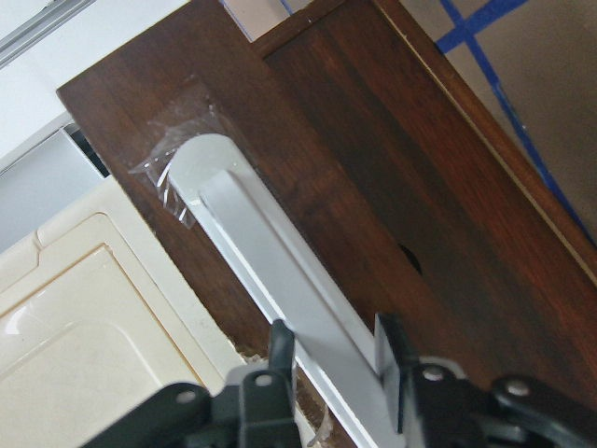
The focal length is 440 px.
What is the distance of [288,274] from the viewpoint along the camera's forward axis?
142 mm

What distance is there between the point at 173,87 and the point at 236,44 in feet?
0.10

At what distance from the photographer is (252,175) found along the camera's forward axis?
15.8 centimetres

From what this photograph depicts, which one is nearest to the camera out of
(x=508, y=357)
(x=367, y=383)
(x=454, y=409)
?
(x=454, y=409)

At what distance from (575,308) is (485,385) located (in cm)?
12.9

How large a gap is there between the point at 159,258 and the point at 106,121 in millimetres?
124

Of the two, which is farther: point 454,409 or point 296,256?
point 296,256

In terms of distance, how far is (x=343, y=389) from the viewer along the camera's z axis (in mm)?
140

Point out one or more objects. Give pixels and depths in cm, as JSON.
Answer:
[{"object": "white bar", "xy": [266, 247], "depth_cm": 14.4}]

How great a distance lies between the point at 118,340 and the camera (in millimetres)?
275

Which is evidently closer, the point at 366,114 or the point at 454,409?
the point at 454,409

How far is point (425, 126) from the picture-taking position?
28.0 centimetres

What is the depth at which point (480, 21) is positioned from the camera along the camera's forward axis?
0.24 metres

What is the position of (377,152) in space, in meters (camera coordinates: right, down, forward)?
(0.045, -0.044, 0.278)

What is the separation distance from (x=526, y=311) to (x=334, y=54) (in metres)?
0.20

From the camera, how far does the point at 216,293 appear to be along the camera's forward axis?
17.2 centimetres

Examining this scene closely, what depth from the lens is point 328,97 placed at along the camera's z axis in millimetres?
282

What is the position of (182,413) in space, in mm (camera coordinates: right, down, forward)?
(-27, 42, 96)
